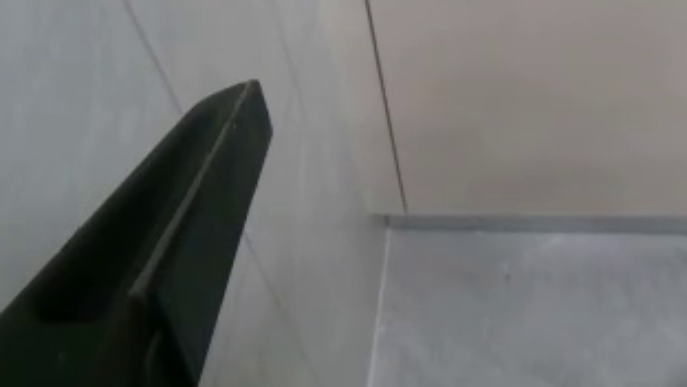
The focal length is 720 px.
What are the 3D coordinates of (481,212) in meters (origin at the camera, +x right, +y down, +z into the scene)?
(0.137, 0.018, 0.693)

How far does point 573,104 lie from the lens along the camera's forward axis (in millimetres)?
552

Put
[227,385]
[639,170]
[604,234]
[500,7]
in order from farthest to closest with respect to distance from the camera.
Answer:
[604,234], [639,170], [500,7], [227,385]

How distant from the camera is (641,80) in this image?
0.520 m

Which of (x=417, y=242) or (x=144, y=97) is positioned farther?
(x=417, y=242)

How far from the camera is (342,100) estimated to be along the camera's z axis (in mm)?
571

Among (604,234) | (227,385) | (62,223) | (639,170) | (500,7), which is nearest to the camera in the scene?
(62,223)

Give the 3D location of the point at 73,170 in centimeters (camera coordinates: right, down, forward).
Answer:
(-7.6, -0.7, 22.5)

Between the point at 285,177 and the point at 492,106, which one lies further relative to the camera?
the point at 492,106

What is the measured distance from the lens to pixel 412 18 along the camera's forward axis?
502mm

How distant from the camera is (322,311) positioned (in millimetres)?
551

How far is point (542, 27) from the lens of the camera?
49.2 cm

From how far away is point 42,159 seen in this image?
0.212 meters

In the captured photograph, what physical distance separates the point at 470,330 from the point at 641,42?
0.377m

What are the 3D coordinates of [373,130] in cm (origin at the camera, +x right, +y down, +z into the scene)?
(2.8, -5.4, 61.3)

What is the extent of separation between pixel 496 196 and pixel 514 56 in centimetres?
18.6

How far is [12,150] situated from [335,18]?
341 millimetres

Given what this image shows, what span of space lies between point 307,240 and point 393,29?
0.162m

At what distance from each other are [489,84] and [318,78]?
0.143m

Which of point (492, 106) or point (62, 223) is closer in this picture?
point (62, 223)

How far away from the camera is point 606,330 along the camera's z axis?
72.4cm

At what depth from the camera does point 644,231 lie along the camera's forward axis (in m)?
0.780

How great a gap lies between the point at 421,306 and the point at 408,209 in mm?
129
